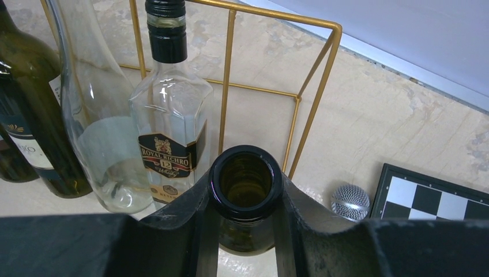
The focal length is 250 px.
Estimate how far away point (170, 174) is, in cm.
27.1
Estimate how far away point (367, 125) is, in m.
0.384
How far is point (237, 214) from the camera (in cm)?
10.4
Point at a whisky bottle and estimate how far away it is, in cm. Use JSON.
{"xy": [169, 145], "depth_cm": 23.8}
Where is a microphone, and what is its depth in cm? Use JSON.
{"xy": [350, 202], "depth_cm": 32.9}
